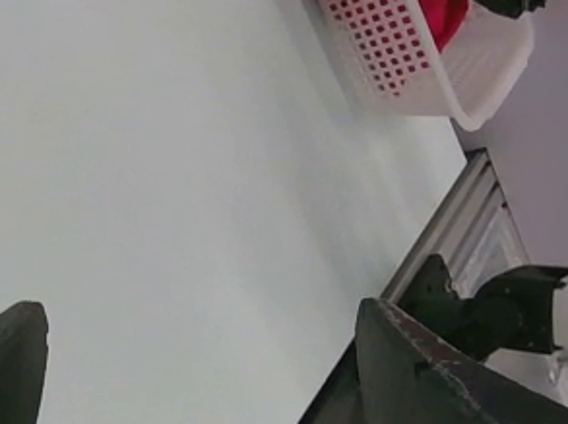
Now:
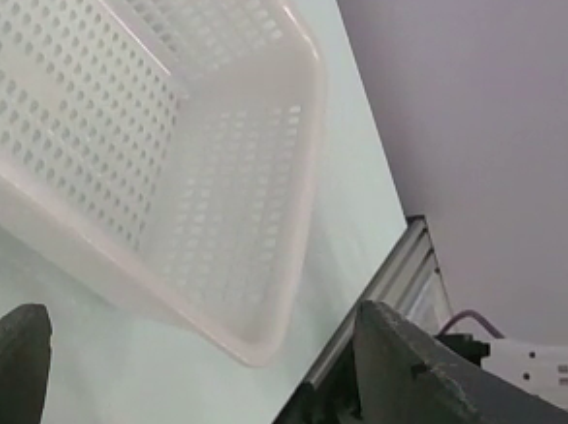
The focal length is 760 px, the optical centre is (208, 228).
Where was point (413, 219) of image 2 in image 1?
[474, 153]
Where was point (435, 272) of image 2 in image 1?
[501, 207]
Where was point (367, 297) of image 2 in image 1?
[422, 244]
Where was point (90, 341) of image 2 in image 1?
[111, 327]
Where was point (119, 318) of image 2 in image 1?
[142, 299]
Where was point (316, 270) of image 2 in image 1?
[363, 222]
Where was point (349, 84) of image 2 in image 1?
hidden
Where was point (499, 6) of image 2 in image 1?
out of view
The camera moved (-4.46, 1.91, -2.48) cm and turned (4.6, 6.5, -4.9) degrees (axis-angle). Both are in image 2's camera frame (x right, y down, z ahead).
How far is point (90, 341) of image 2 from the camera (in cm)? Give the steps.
In image 1: (111, 327)
Lens distortion: small
With the camera's turn undone = (111, 327) rotated by (-4.6, -6.5, 4.9) degrees = (9, 380)
Shift in x = 9 - 90 = -81 px
Pixels from centre = 9 - 208 = -199 px
Depth = (focal length * move right - pixels from centre * move ahead) / shift = (760 * (-4.46) - (-199) * (-2.48)) / (-81) = (-3389.6 - 493.52) / (-81) = -3883.12 / (-81) = 47.9 cm
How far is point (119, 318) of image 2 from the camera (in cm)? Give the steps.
In image 1: (142, 299)
Lens distortion: small
With the camera's turn undone = (142, 299) rotated by (-4.6, -6.5, 4.9) degrees = (44, 353)
Shift in x = 44 - 119 = -75 px
Pixels from centre = 44 - 208 = -164 px
Depth = (focal length * move right - pixels from centre * move ahead) / shift = (760 * (-4.46) - (-164) * (-2.48)) / (-75) = (-3389.6 - 406.72) / (-75) = -3796.32 / (-75) = 50.6 cm
